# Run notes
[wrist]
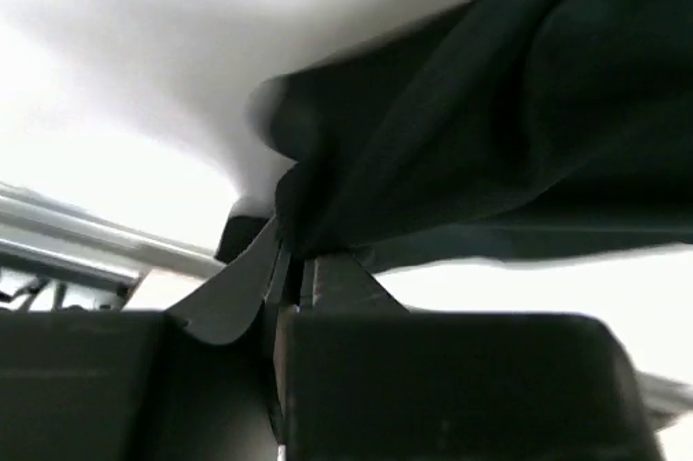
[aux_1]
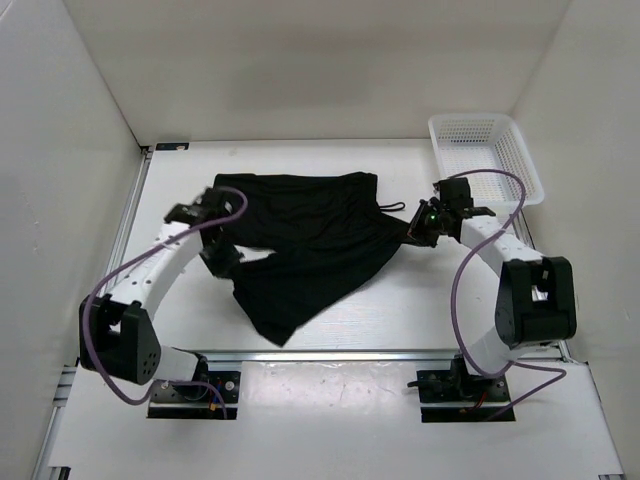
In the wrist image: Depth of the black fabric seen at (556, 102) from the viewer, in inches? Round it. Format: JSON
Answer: {"result_in": 9}
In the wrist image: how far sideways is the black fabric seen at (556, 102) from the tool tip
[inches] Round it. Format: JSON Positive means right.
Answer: {"right_in": 4}
